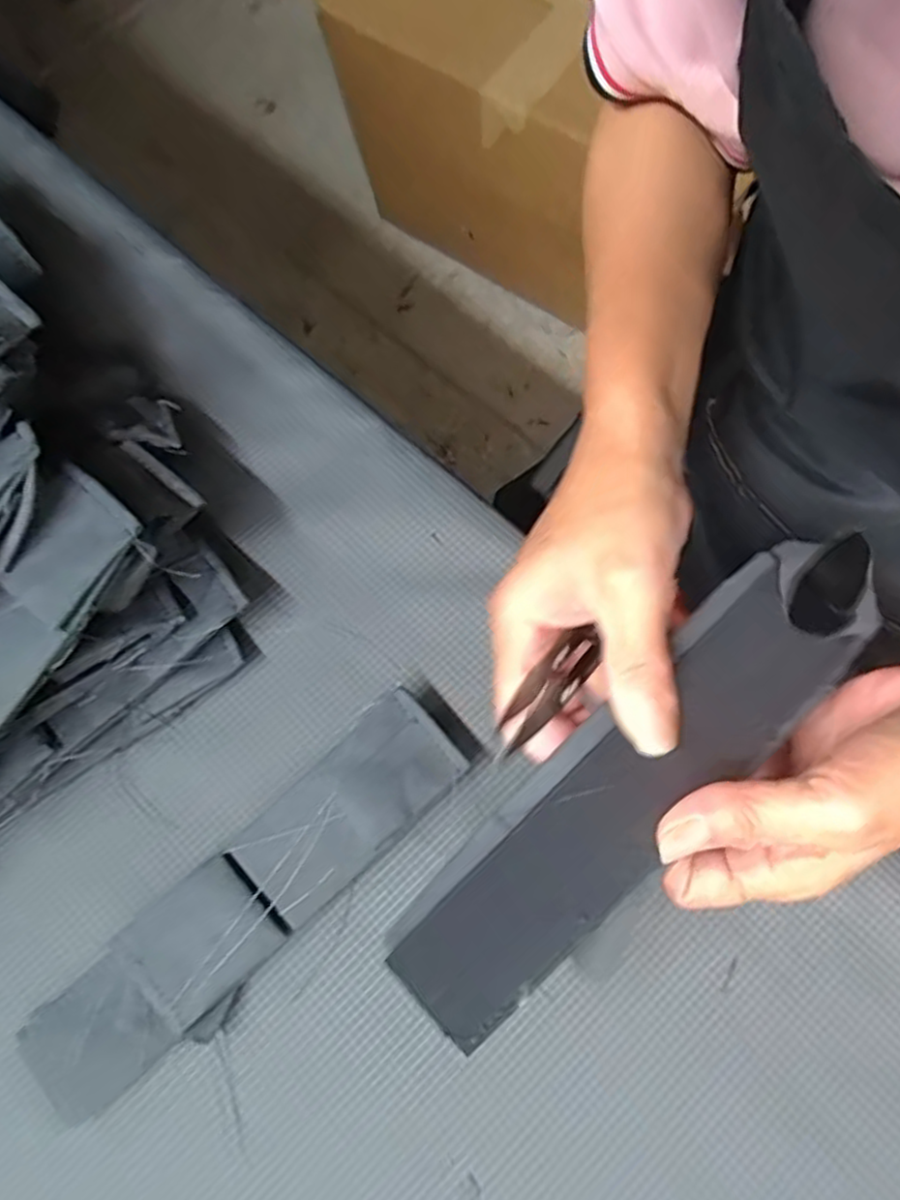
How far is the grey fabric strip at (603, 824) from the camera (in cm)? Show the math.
Edges: (415, 999), (867, 547)
True size ≈ 19.7 cm
Size in the image = √((867 − 415)² + (999 − 547)²) = 639 px
Focal length ≈ 730 px
Distance = focal length × true size ÷ size in the image = 730 × 19.7 ÷ 639 = 22.5 cm
